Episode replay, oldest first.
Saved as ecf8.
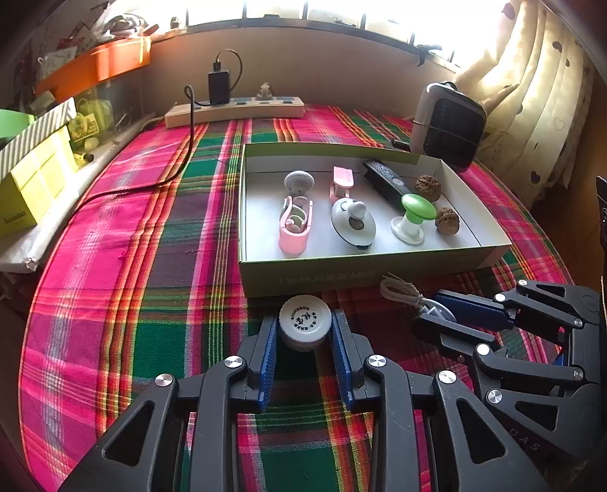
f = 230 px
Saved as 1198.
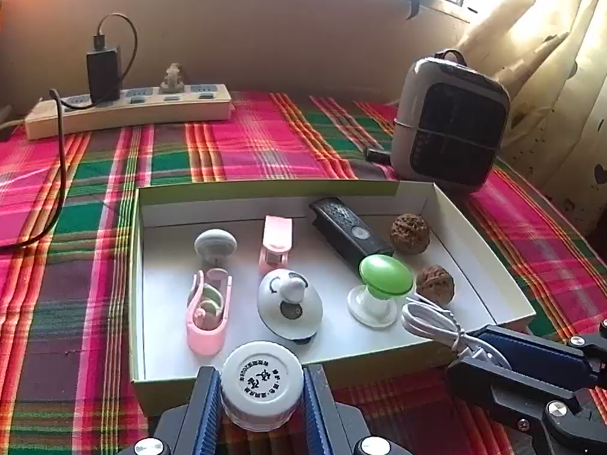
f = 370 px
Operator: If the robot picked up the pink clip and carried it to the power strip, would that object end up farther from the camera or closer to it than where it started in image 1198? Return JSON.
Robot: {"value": "farther"}
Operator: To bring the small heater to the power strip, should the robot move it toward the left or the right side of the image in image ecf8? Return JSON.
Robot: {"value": "left"}
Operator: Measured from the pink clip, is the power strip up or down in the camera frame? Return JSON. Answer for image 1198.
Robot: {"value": "up"}
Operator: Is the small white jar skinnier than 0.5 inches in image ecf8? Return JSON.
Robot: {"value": false}
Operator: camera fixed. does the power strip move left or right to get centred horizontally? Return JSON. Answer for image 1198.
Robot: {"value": "right"}
